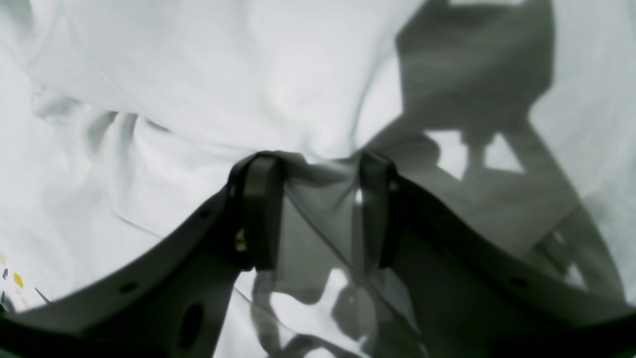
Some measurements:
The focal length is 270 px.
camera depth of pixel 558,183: 108 mm
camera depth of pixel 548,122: 106 mm
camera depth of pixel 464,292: 62 mm
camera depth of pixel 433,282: 73 mm
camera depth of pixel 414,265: 82 mm
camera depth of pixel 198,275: 70 mm
